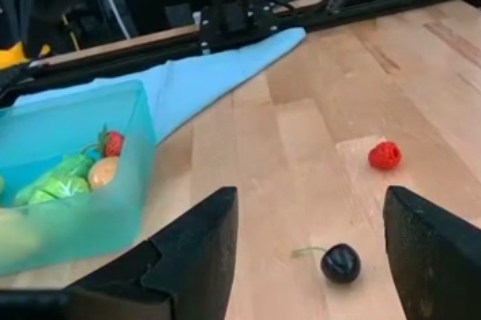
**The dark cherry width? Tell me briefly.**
Close to 2 centimeters.

